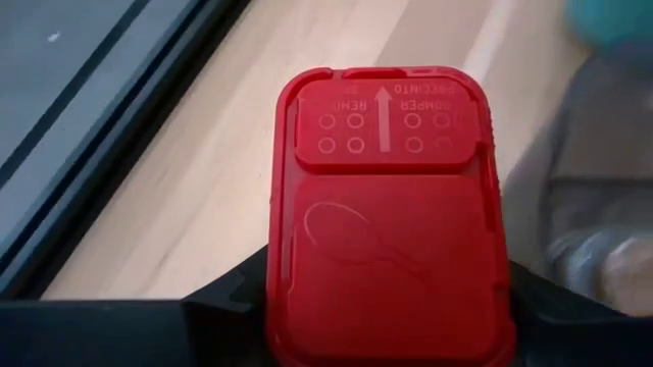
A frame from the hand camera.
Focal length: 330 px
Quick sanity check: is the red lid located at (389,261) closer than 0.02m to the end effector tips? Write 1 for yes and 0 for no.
0

